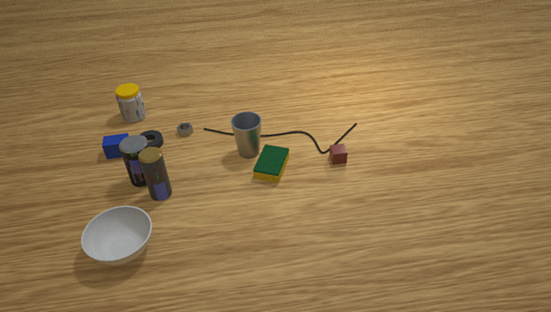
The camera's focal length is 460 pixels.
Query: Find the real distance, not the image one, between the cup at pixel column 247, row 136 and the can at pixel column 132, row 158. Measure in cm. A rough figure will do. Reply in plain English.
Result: About 28 cm.
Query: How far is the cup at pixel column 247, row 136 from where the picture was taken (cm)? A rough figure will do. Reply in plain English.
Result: Looks like 114 cm.
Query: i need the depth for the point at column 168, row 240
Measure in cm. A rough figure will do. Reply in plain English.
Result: About 101 cm.
